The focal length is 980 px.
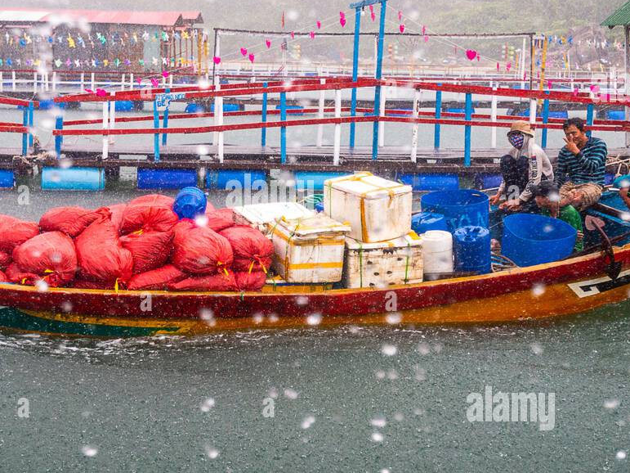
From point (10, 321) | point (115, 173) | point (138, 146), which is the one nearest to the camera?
point (10, 321)

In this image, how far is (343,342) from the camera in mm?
10199

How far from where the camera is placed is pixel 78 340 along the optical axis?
994 centimetres

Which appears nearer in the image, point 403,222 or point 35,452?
point 35,452

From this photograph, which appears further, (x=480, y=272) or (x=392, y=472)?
(x=480, y=272)

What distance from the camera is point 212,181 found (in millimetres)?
19844

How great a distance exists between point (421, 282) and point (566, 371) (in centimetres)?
169

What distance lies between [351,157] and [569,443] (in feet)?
42.2

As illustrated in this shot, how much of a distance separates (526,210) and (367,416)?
3942 mm

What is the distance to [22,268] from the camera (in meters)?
9.64

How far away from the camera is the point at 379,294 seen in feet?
33.1

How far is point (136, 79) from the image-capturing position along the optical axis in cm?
5119

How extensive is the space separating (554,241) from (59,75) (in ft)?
141

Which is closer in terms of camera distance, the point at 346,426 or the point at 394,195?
the point at 346,426

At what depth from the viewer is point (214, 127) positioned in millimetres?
18147

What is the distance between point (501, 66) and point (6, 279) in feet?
218

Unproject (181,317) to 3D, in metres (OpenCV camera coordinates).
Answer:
(-1.34, 0.81, 9.80)

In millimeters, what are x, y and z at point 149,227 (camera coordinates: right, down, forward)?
(-1681, -87, 9862)

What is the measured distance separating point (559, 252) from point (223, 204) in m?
8.72

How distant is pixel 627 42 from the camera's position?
886 inches

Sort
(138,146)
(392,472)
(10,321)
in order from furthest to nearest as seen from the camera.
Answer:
(138,146) → (10,321) → (392,472)

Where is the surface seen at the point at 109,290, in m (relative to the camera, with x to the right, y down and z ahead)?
(-2.03, 0.53, 9.63)

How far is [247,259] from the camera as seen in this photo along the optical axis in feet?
32.4
